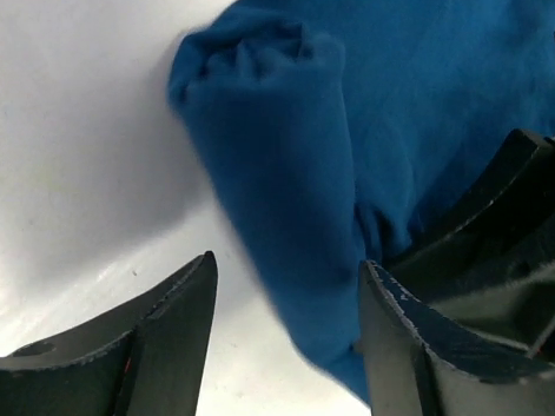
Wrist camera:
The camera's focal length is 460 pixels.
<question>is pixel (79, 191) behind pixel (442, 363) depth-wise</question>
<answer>Yes</answer>
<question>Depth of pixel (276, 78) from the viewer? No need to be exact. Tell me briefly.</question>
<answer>0.14 meters.</answer>
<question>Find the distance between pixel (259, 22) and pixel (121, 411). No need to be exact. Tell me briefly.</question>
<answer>Looks like 0.12 meters.</answer>
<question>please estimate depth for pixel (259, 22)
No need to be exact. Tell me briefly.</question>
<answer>Approximately 0.15 meters.</answer>
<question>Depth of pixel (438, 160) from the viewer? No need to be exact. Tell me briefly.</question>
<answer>The depth is 0.23 meters.</answer>
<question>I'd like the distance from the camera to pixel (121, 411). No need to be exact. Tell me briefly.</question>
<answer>Depth: 0.08 meters.</answer>
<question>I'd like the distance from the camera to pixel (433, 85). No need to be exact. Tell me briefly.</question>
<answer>Looks like 0.21 meters.</answer>
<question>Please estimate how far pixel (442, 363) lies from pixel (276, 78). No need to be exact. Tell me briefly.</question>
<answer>~0.10 meters</answer>
